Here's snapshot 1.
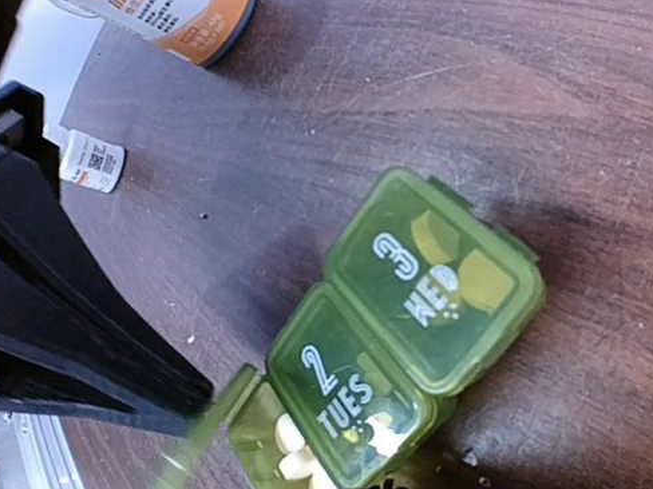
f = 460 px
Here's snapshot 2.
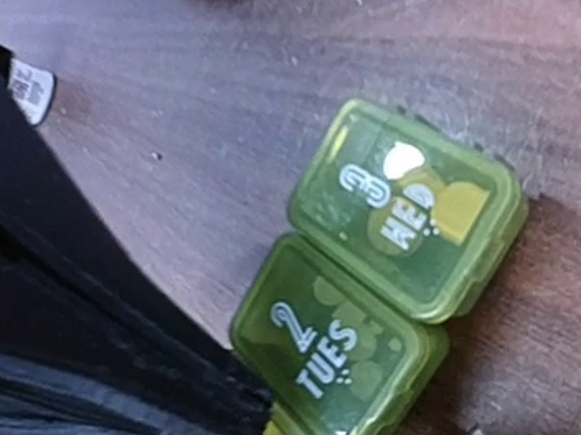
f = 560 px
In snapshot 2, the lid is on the right.
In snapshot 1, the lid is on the right.
